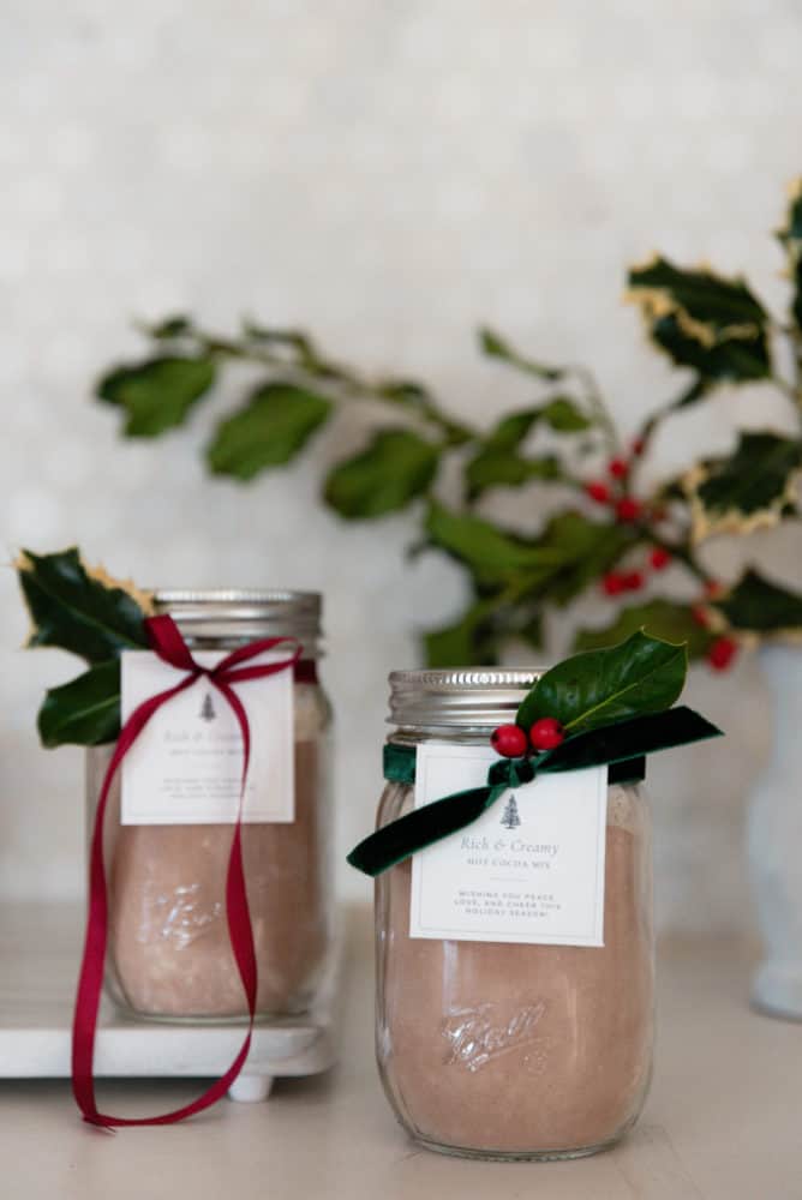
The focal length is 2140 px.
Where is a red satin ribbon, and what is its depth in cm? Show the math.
Location: (234, 875)
Opposite edges: (119, 1123), (227, 655)
Size in pixels = sqrt((227 - 119)^2 + (1123 - 655)^2) = 480 px
True size ≈ 14.5 cm
Depth = focal length * true size / size in pixels = 2140 * 14.5 / 480 = 64.6 cm
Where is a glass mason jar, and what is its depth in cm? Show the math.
Location: (513, 1000)
Opposite edges: (466, 672), (538, 1158)
Size in pixels = sqrt((538 - 466)^2 + (1158 - 672)^2) = 491 px
True size ≈ 13.5 cm
Depth = focal length * true size / size in pixels = 2140 * 13.5 / 491 = 58.8 cm
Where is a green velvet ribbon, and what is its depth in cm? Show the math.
Location: (521, 771)
Opposite edges: (348, 857), (701, 717)
Size in pixels = sqrt((701 - 348)^2 + (857 - 717)^2) = 380 px
True size ≈ 10.4 cm
Depth = focal length * true size / size in pixels = 2140 * 10.4 / 380 = 58.6 cm
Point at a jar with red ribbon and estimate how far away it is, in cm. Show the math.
Location: (205, 803)
Opposite edges: (202, 1019), (245, 591)
Size in pixels = sqrt((245 - 202)^2 + (1019 - 591)^2) = 430 px
True size ≈ 13.2 cm
Depth = focal length * true size / size in pixels = 2140 * 13.2 / 430 = 65.7 cm
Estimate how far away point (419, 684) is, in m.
0.597
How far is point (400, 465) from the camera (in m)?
0.872
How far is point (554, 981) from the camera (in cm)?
57.9
